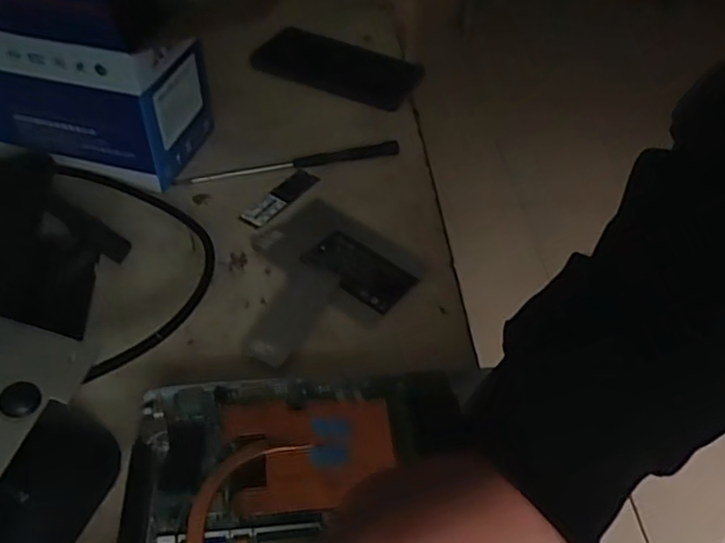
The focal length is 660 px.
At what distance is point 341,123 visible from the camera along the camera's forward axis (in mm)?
583

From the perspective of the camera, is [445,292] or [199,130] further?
[199,130]

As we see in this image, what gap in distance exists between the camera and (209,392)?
1.201 ft

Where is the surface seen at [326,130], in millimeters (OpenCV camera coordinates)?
(-32, -124, 578)

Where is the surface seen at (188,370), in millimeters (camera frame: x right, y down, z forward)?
(-103, 59, 389)

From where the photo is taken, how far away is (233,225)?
47.9 cm

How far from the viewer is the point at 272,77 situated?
0.603 metres

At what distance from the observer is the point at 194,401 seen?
36.3 centimetres

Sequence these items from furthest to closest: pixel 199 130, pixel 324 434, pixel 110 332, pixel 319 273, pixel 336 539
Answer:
pixel 199 130, pixel 319 273, pixel 110 332, pixel 324 434, pixel 336 539

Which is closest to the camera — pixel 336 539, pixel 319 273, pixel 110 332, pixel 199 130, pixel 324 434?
pixel 336 539

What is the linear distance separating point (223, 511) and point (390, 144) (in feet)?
1.089

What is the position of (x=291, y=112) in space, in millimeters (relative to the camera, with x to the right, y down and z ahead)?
(-63, -141, 585)

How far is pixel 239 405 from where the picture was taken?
36.2 centimetres

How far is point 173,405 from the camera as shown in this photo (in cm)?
36.2

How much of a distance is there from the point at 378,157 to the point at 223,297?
19.1 cm

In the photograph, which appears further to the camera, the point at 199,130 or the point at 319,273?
the point at 199,130

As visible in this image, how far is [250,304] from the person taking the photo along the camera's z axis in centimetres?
43.4

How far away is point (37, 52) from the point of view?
16.28 inches

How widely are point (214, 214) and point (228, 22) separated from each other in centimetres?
21.9

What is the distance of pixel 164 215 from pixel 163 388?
0.147m

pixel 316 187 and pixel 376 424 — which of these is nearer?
pixel 376 424

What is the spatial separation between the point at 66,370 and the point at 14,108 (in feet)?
0.758

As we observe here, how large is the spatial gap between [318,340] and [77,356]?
15.0cm
